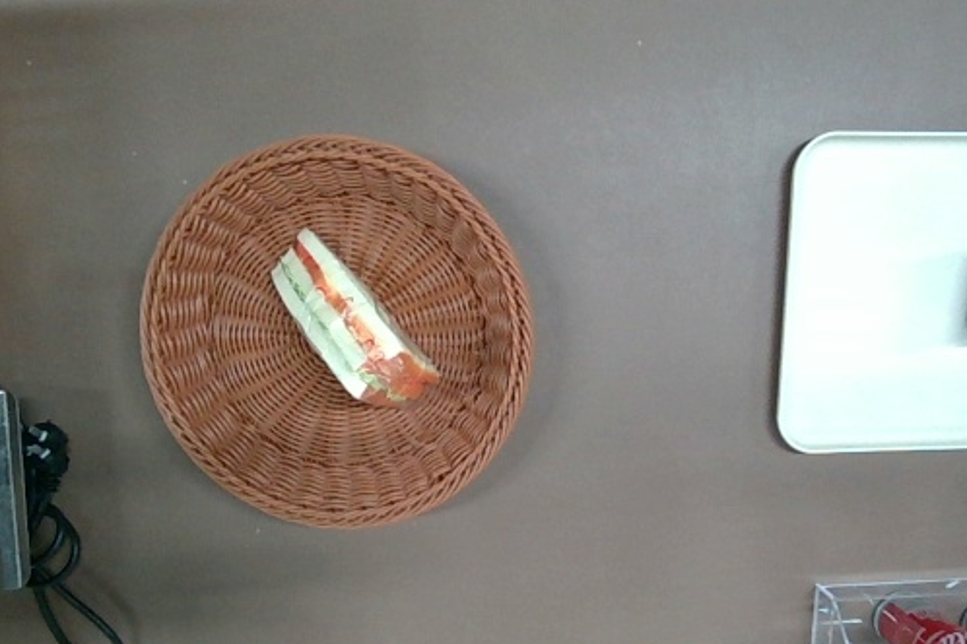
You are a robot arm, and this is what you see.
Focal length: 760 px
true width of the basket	29.2cm
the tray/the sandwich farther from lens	The tray
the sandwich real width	5.4cm
